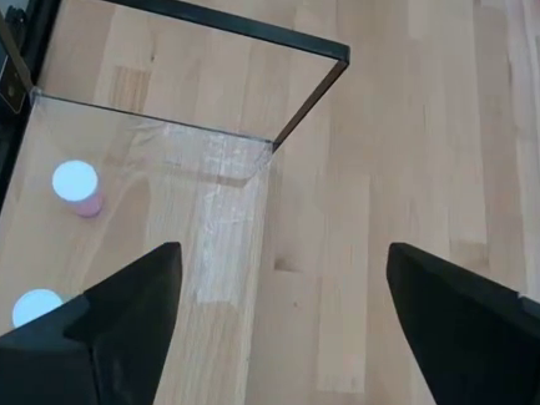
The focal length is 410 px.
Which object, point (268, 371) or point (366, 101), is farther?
point (366, 101)

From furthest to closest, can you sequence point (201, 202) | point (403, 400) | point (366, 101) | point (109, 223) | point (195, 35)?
point (366, 101)
point (195, 35)
point (403, 400)
point (201, 202)
point (109, 223)

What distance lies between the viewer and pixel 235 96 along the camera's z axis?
40.7 centimetres

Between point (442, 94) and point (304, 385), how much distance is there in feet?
1.167

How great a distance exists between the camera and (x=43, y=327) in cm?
6.3

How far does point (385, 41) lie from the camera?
1.570 ft

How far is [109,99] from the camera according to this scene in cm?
36.9

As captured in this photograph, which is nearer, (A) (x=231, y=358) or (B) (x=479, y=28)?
(A) (x=231, y=358)

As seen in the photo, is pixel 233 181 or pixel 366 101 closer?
pixel 233 181

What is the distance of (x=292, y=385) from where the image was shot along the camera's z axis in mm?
357

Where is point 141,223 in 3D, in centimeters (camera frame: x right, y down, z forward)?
(-9.9, 1.6, 30.7)

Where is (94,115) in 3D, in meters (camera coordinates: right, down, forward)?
(-0.141, -0.070, 0.315)

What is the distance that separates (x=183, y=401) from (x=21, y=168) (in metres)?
0.208

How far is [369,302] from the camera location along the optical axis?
39.6 cm

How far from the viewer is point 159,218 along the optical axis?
31.2 centimetres

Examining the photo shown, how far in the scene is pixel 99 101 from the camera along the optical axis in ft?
1.200

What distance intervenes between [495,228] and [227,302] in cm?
31.9

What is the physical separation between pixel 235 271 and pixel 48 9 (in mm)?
307

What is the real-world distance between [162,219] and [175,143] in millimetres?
64

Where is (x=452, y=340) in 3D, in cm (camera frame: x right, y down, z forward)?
(3.6, 2.8, 8.3)

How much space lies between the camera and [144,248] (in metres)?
0.304

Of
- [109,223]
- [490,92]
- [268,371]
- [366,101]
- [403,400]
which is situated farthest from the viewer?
[490,92]

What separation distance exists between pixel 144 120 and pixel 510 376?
0.310 meters
